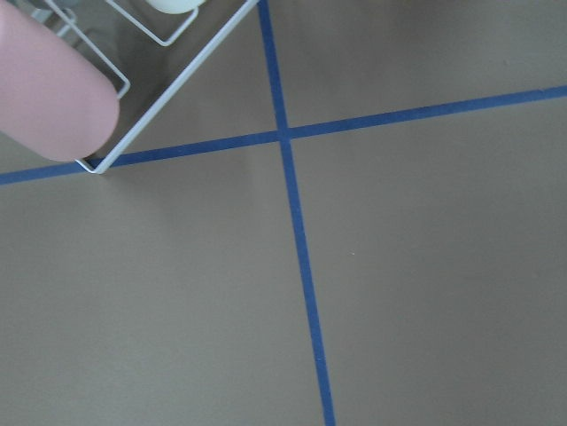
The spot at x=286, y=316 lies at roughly 380 millimetres from the camera.
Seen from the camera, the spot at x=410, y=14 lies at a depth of 362 millimetres.
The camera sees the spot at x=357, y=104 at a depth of 368 millimetres.
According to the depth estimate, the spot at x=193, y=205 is 380 millimetres from the camera.
